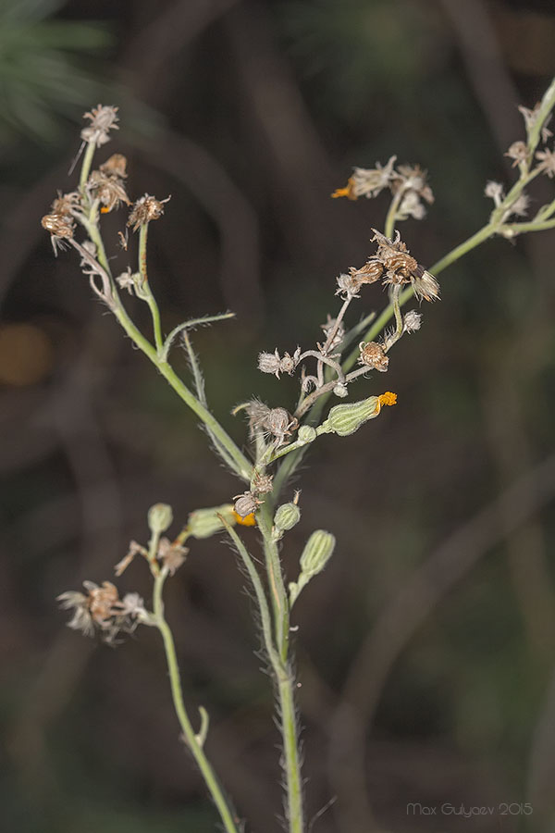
Q1. For my lab report, what is the width of the slender pointed bud at (313, 561)?
A1. About 0.4 cm.

Q2. Can you estimate how far the green stem at (185, 393) is from the dried flower head at (103, 610)?
A2. About 4.7 cm.

Q3. Which is farther away in this picture, the dried flower head at (103, 610) or the green stem at (185, 393)?
A3. The dried flower head.

Q4. Whats the length of the slender pointed bud at (313, 561)
A4. About 1.2 cm.

Q5. Quick question, how long is the dried flower head at (103, 610)?
A5. About 1.5 cm.

Q6. Camera-to-slender pointed bud at (313, 561) range?
A6. About 18.3 cm.

